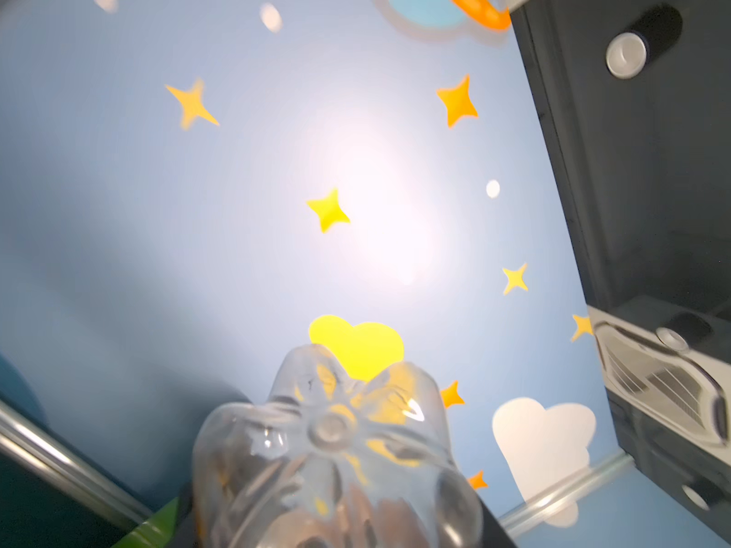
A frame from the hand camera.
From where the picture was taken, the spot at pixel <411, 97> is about 0.40 metres away.
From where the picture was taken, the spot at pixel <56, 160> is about 0.32 metres away.
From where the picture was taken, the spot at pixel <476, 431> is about 0.61 metres away.
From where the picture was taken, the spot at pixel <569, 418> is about 0.66 metres away.
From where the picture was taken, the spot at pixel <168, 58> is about 0.32 metres away.
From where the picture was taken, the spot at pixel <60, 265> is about 0.35 metres away.
